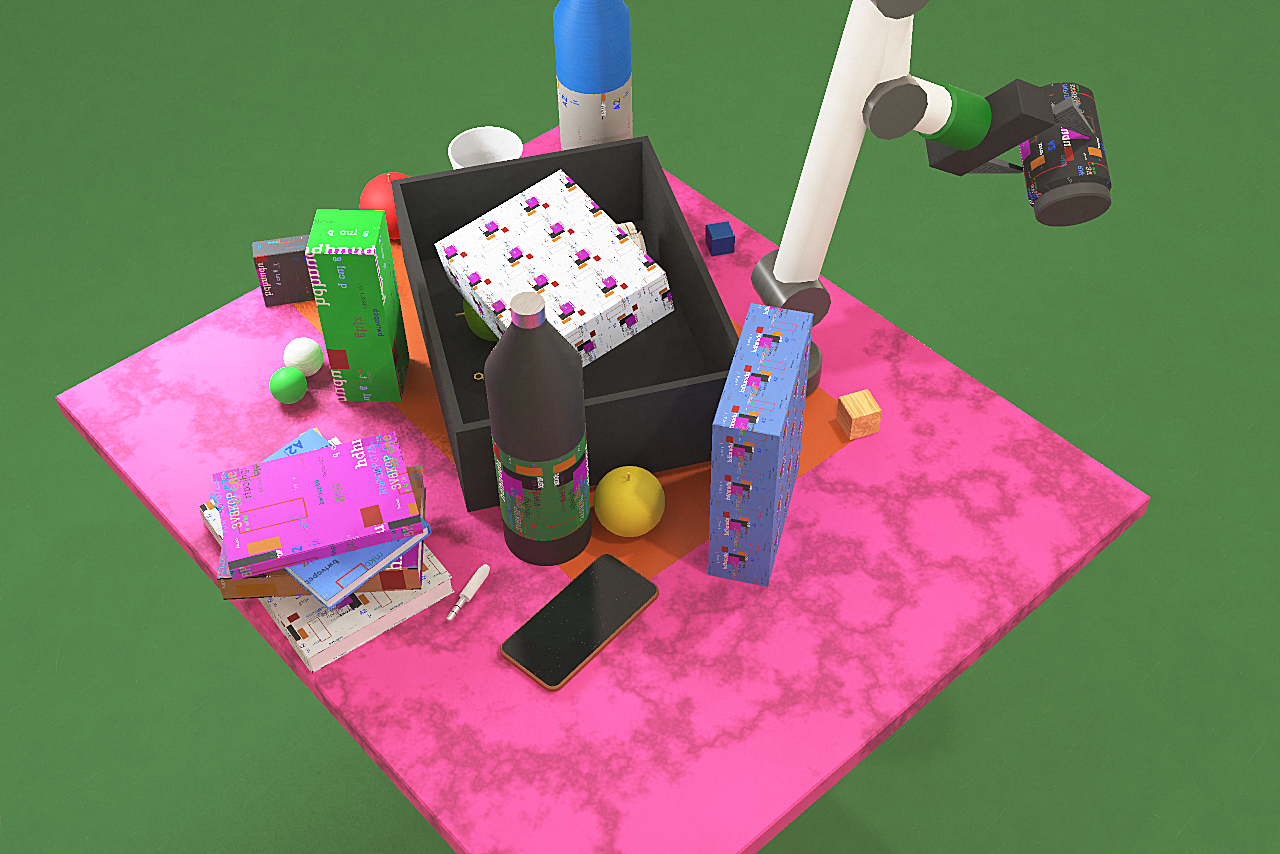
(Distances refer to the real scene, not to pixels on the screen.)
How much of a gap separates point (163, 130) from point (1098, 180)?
7.804ft

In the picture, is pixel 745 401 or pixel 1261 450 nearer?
pixel 745 401

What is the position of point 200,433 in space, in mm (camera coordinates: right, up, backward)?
(-468, -7, -1669)

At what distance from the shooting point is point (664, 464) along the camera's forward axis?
5.307ft

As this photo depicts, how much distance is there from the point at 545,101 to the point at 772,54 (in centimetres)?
53.6

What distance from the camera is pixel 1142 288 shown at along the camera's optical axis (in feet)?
9.868

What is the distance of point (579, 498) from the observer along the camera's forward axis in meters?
1.494

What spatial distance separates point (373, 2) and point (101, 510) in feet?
5.209

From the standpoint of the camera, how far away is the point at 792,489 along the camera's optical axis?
159.4cm

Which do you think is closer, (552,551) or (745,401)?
(745,401)

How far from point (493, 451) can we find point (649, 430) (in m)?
0.159

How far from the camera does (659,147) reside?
332.7 centimetres

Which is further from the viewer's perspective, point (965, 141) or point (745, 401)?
point (965, 141)

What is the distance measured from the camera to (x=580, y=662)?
1.455 metres

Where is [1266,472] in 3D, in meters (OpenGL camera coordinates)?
(1.075, -0.078, -2.688)

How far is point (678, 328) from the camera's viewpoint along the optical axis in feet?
5.788

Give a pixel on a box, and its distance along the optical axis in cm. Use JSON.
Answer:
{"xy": [358, 304], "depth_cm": 159.1}

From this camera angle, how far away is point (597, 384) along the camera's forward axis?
1.706 metres
